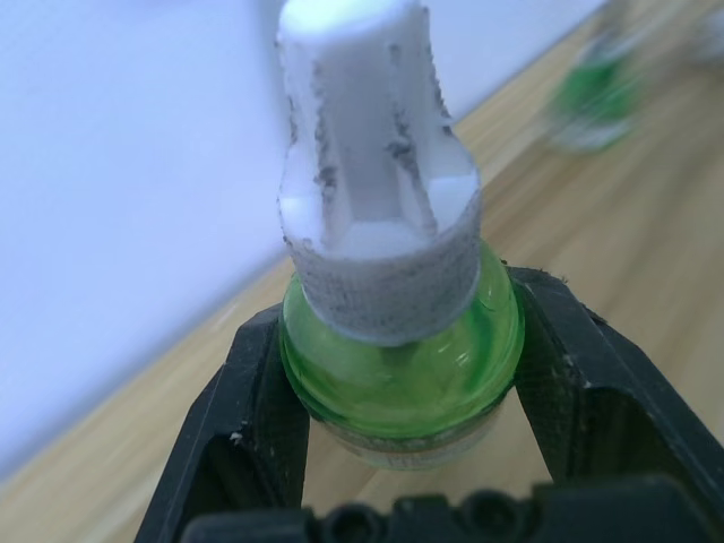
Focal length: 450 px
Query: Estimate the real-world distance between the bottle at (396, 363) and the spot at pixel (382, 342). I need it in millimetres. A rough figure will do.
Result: 5 mm.
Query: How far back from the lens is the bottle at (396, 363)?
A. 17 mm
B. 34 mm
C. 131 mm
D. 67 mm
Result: D
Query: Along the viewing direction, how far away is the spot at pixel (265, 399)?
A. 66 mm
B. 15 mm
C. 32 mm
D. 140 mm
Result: A
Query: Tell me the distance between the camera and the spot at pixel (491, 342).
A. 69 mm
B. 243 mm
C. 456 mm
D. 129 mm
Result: A
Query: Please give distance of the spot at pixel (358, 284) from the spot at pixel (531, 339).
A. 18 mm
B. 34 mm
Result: B
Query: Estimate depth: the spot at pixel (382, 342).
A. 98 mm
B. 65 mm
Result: B
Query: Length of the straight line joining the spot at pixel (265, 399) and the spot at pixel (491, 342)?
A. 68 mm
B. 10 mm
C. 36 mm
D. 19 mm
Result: C
